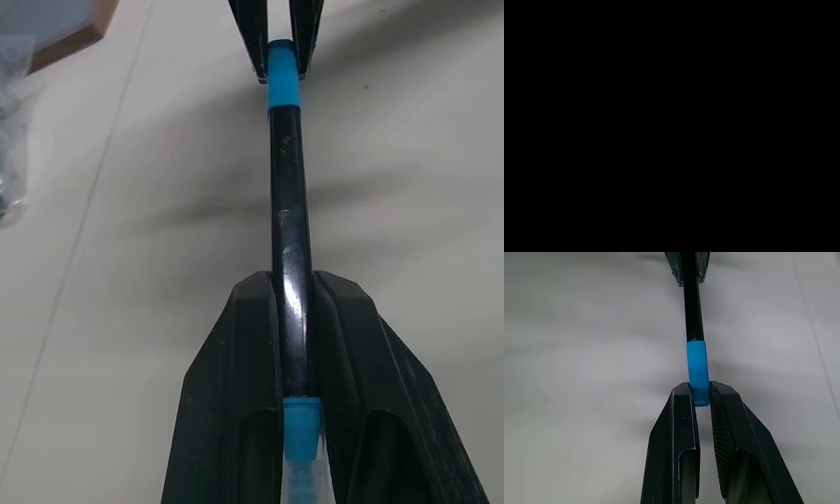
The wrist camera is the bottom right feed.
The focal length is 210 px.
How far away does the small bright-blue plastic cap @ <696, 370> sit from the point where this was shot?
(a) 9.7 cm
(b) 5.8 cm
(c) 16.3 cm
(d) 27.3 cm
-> a
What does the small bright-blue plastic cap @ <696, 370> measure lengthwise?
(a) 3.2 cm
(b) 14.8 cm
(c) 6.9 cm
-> a
